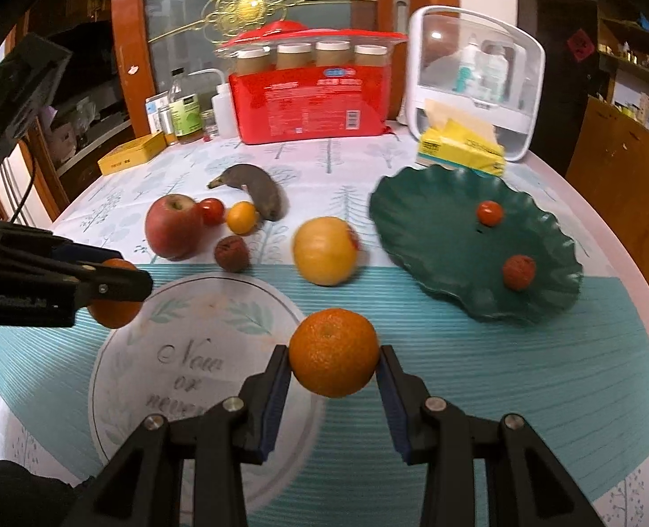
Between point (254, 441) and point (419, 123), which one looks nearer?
point (254, 441)

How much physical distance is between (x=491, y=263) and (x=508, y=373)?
108 millimetres

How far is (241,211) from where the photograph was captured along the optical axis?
0.258 m

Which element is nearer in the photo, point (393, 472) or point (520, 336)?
point (393, 472)

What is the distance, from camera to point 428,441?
0.060 meters

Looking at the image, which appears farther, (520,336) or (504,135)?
(504,135)

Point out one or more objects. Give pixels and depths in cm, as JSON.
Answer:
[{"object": "white case", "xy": [474, 81], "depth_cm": 35.7}, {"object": "small tomato", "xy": [490, 212], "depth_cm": 24.6}, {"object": "rough red fruit", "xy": [519, 271], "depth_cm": 18.3}]

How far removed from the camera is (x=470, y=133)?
1.085 ft

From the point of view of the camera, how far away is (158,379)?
160 millimetres

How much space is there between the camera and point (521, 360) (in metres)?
0.155

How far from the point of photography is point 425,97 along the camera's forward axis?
0.378 metres

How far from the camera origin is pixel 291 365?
10.7cm

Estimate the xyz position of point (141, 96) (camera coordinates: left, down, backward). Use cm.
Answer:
(52.1, -48.5, -53.8)

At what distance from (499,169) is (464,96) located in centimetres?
15.7

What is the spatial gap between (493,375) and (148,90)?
0.914 meters

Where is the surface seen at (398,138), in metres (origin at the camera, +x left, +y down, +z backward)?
(-0.141, -0.244, -0.474)

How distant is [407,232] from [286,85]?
1.094 feet

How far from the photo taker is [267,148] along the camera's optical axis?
453 mm
